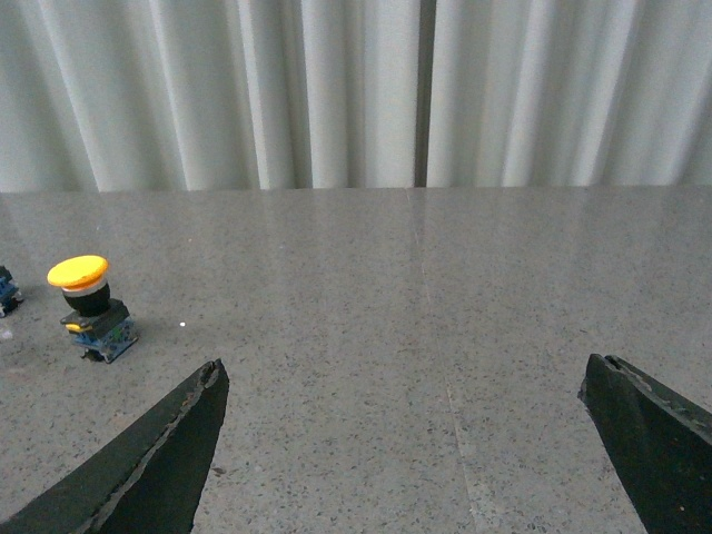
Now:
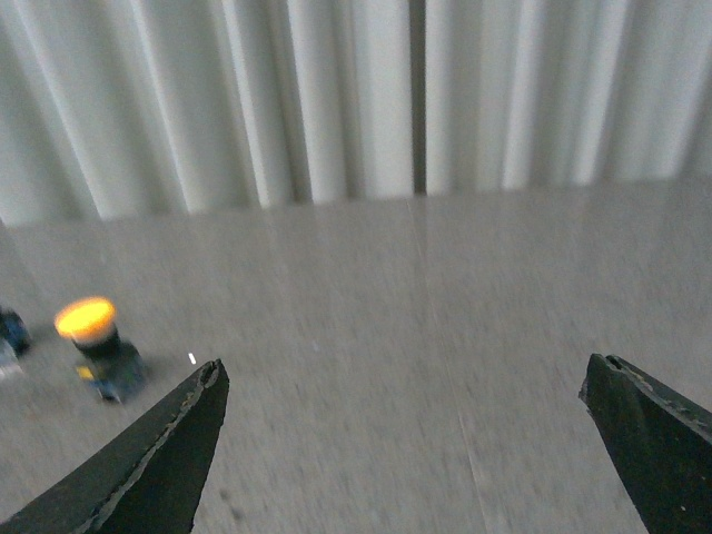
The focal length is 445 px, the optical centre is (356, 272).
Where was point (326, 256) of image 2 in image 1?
[323, 237]
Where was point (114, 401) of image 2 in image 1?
[100, 358]
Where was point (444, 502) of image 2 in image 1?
[428, 468]
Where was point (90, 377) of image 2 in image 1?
[78, 333]
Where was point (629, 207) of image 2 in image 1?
[626, 209]
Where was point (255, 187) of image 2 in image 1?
[256, 170]
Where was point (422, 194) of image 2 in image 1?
[422, 185]
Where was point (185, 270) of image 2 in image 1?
[180, 243]
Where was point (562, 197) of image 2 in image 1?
[560, 197]
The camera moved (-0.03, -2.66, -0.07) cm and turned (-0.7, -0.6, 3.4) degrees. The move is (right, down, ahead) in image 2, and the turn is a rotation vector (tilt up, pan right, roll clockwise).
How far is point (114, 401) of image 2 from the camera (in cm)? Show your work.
In image 1: (100, 358)
Lens distortion: small
Without the rotation = (100, 358) rotated by (0.7, 0.6, -3.4) degrees = (112, 367)
Disparity in y = 367 - 401 = -34 px
Pixels from centre = 367 - 272 = 95 px
Depth = (focal length * move down - pixels from centre * move ahead) / disparity = (445 * (-2.66) - 95 * (-0.07)) / (-34) = (-1183.7 - (-6.65)) / (-34) = -1177.05 / (-34) = 34.6 cm
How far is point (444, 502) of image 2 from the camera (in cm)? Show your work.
In image 1: (428, 468)
Lens distortion: small
Without the rotation = (428, 468) rotated by (0.7, 0.6, -3.4) degrees = (444, 457)
Disparity in y = 457 - 502 = -45 px
Pixels from centre = 457 - 272 = 185 px
Depth = (focal length * move down - pixels from centre * move ahead) / disparity = (445 * (-2.66) - 185 * (-0.07)) / (-45) = (-1183.7 - (-12.95)) / (-45) = -1170.75 / (-45) = 26.0 cm
